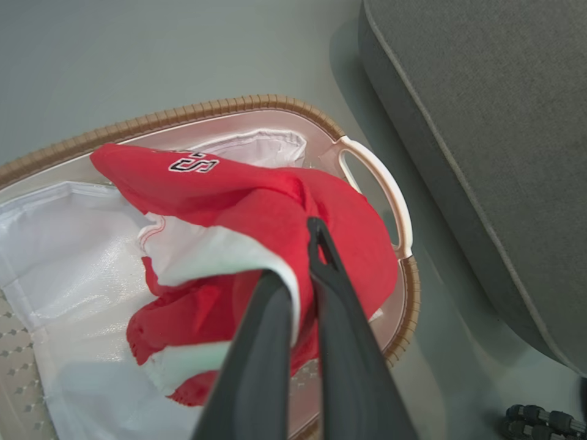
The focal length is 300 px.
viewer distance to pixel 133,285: 24.3 cm
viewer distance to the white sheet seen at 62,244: 21.3 cm
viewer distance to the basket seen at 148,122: 19.6 cm
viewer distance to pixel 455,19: 28.1 cm
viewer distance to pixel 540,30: 23.1 cm
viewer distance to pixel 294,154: 27.4 cm
